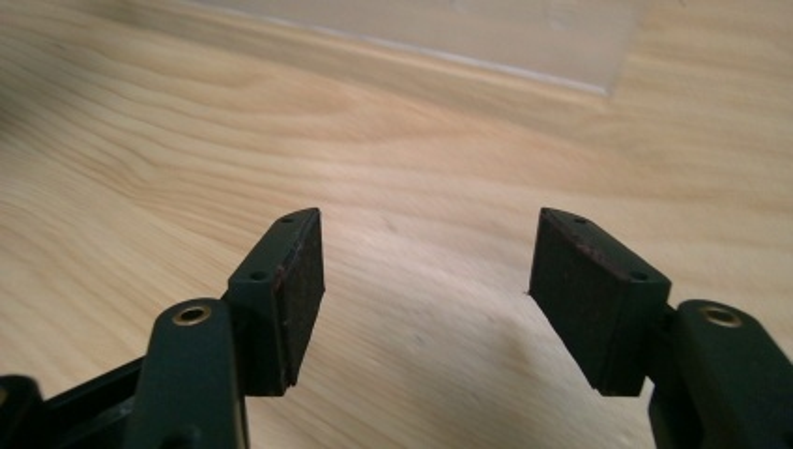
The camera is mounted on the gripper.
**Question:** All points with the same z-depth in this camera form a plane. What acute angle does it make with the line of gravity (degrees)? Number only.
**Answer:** 57

